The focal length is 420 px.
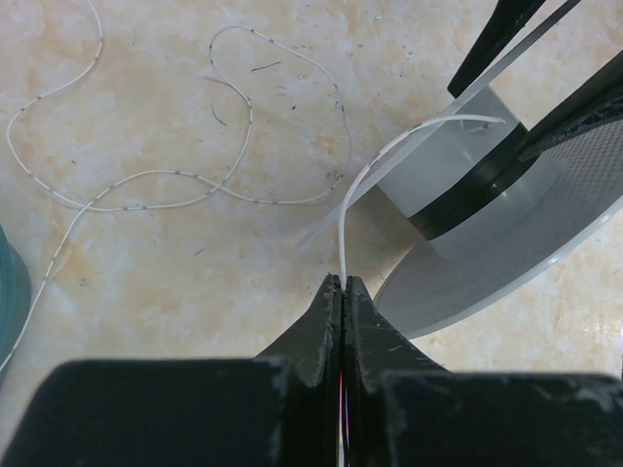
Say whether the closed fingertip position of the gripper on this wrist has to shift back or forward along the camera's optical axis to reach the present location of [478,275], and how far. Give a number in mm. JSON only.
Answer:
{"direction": "forward", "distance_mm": 29}

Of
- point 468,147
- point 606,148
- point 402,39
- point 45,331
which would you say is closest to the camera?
point 606,148

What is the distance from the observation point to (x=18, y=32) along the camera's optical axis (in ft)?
1.058

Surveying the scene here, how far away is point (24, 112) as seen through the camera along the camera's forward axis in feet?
1.046

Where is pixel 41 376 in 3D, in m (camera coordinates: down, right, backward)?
(0.100, -0.188, -0.307)

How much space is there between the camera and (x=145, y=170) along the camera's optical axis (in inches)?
12.66

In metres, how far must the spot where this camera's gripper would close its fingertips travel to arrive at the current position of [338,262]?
0.179

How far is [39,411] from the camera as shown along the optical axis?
0.034 m

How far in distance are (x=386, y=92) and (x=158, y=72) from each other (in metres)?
0.178

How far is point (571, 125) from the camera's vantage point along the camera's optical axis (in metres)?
0.134

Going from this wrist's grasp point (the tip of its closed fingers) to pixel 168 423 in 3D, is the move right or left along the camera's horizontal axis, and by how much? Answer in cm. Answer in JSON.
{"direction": "left", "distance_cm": 2.3}

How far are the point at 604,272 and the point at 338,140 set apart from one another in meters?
0.257

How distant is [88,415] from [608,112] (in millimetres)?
150

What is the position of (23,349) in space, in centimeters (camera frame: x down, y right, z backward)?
(8.1, -20.0, -30.7)

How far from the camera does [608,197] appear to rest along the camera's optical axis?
5.74 inches

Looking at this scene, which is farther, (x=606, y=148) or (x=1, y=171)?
(x=1, y=171)

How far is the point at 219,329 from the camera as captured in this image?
12.50 inches

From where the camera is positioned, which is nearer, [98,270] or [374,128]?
[98,270]

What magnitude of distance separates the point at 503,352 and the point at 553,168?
19.4 cm

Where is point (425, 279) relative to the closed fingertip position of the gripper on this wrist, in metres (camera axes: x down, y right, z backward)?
(0.005, 0.049, -0.070)

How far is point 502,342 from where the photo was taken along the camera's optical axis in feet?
1.091

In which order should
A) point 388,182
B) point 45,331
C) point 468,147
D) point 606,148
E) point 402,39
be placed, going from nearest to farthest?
point 606,148 < point 468,147 < point 388,182 < point 45,331 < point 402,39

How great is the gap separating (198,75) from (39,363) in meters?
0.237

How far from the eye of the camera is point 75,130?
320 millimetres

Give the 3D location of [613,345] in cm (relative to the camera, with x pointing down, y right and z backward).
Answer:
(9.7, 26.0, -33.9)

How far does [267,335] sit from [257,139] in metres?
0.150
